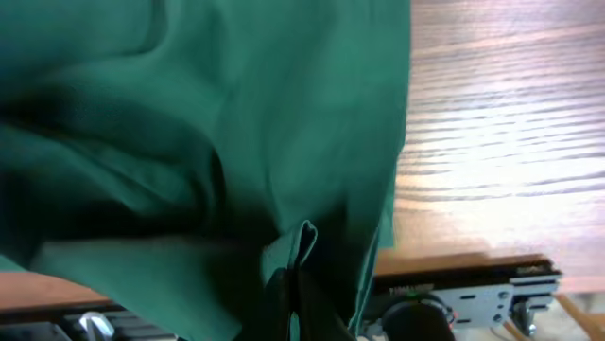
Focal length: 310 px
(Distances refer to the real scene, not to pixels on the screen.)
Operator: The point at 404,110 is how far from the point at 83,178?
Robot: About 263 millimeters.
Operator: Does the camera see the point at 342,28 at a greater distance than the point at 120,209? Answer yes or no.
Robot: No.
Operator: The point at 117,44 and the point at 83,178: which is further from the camera?
Robot: The point at 83,178.
Operator: Need depth of the point at 31,94 from the camera.
Robot: About 233 millimeters.
Operator: Does the point at 394,72 fall at a range of less than 170 millimeters from the camera? Answer yes or no.
Robot: No.
Operator: how about the point at 404,110, is it farther than 180 millimeters from the camera
Answer yes or no.
Robot: Yes.
